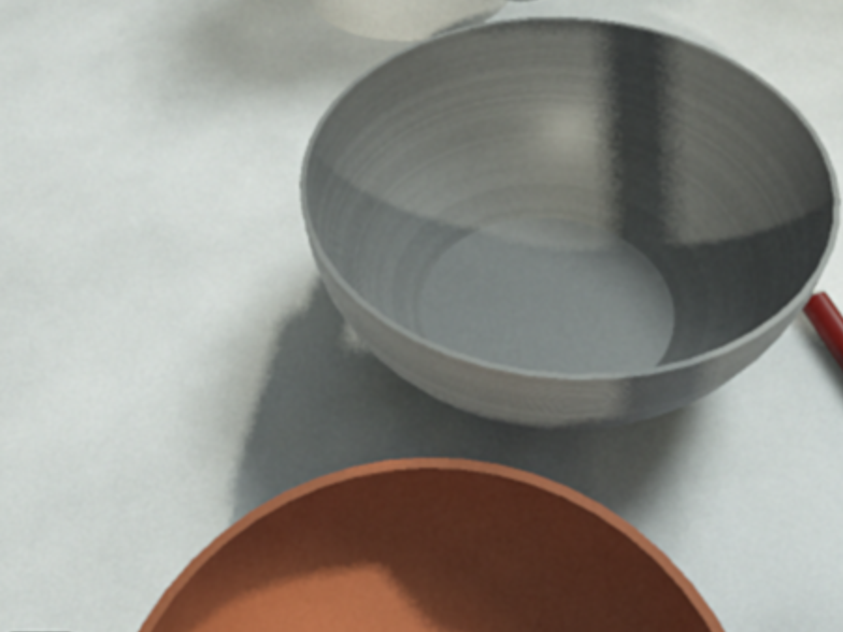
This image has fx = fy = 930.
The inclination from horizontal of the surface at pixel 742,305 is 52°.
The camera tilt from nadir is 41°.
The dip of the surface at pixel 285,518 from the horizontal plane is 85°.
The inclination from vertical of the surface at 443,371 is 5°.
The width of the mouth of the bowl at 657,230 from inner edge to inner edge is 11.0 cm.
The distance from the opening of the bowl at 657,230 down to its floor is 4.3 cm.
